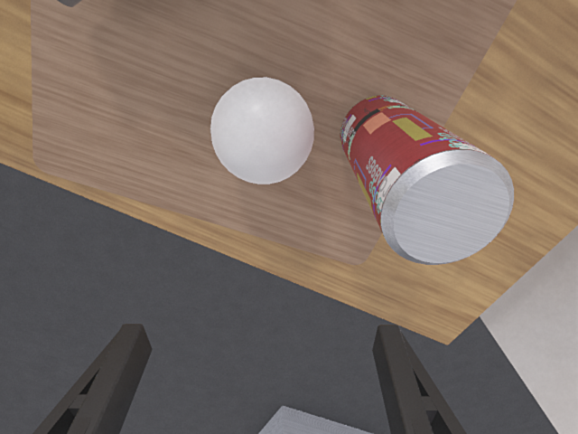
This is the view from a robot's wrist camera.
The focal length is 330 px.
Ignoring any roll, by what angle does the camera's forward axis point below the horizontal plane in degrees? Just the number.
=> 61
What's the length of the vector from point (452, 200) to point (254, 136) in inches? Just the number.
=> 4.2
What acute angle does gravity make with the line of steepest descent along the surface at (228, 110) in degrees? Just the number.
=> 40
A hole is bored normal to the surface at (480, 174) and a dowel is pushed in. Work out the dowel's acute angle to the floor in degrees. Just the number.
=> 90
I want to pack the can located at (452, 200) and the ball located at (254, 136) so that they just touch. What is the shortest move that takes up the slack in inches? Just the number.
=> 0.9
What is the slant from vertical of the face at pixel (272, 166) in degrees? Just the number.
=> 64
